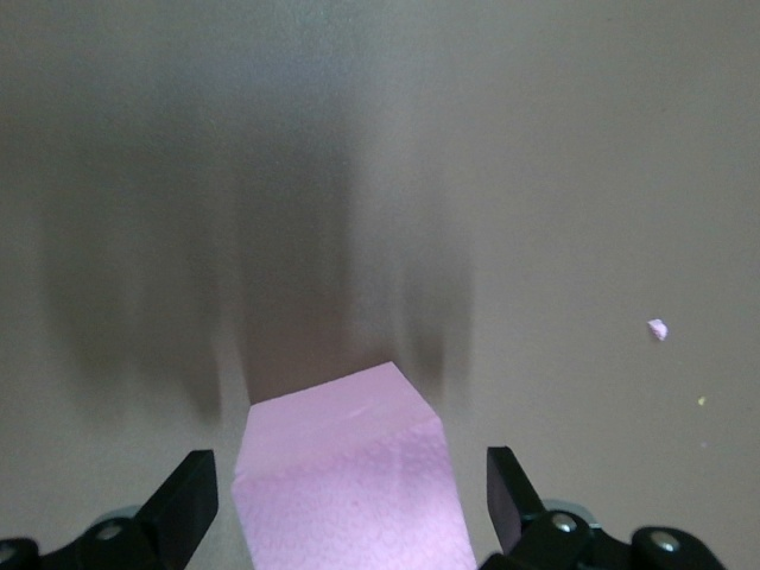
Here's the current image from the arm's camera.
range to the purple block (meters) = 0.12
